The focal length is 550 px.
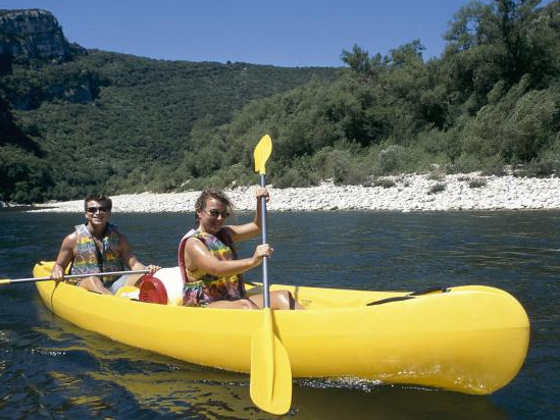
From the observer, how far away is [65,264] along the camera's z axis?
16.3 ft

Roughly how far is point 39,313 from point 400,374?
12.4 ft

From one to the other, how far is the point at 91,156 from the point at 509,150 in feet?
180

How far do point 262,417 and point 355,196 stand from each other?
14050 mm

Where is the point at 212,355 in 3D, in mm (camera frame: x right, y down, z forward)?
(-406, 878, 3335)

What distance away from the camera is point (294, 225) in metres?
12.0

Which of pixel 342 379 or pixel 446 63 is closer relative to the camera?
pixel 342 379

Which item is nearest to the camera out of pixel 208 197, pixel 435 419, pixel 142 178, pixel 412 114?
pixel 435 419

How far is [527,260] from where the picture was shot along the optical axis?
21.0ft

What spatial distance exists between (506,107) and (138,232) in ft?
45.5

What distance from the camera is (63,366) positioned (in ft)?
11.9

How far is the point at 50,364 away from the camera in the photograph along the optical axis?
3.70 m

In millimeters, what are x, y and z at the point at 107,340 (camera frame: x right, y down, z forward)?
(-1296, 986, 4170)

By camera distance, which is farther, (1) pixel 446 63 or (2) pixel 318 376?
(1) pixel 446 63

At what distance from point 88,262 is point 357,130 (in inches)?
885

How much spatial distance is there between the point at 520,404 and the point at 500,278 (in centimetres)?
302

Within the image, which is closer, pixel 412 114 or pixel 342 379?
pixel 342 379

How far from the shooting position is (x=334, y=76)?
6234 centimetres

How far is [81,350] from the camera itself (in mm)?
3996

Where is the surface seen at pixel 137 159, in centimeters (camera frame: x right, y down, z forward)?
(-1661, -587, 6473)

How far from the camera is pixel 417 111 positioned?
24569mm

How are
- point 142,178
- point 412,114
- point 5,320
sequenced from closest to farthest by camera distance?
point 5,320
point 412,114
point 142,178

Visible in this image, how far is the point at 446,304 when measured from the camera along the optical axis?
106 inches
